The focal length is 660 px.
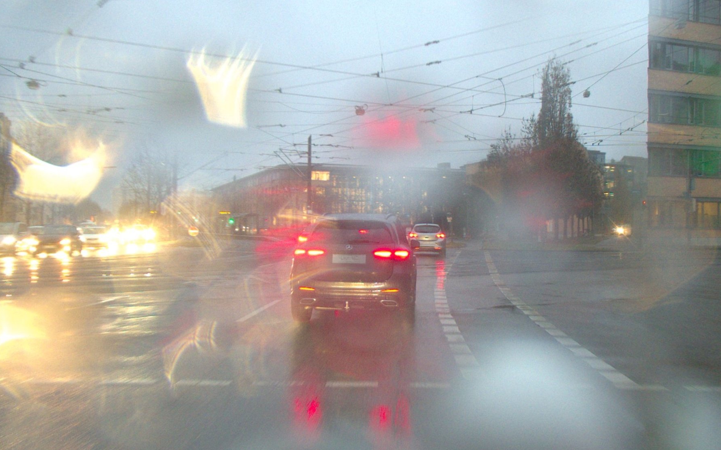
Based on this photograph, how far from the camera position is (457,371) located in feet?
28.1

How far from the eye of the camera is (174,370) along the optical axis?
21.6ft

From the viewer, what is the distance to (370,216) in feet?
29.0

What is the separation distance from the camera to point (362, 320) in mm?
8783

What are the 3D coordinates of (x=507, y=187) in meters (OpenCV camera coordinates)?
(10.19, -2.46, 45.48)

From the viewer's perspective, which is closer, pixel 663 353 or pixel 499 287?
pixel 663 353

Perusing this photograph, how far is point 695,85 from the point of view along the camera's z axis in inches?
1830

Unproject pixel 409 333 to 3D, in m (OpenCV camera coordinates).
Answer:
(0.65, 1.37, 8.69)

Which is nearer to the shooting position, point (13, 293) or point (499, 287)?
point (13, 293)

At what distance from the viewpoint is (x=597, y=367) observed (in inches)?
277

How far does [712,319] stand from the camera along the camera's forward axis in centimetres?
1073

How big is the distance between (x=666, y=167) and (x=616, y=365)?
141 feet

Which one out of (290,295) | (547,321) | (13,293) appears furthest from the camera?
(13,293)

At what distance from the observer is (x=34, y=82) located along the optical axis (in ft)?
96.9

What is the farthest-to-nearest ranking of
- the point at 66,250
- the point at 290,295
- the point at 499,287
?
the point at 66,250 > the point at 499,287 > the point at 290,295

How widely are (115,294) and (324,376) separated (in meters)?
6.36

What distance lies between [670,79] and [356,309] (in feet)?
145

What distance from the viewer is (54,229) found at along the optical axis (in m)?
30.2

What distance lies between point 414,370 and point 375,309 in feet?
2.99

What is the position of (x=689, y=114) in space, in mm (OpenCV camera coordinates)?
(23632, -7565, 46924)

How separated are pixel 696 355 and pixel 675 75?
4372cm

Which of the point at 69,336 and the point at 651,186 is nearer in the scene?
the point at 69,336

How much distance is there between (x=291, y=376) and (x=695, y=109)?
46833 millimetres
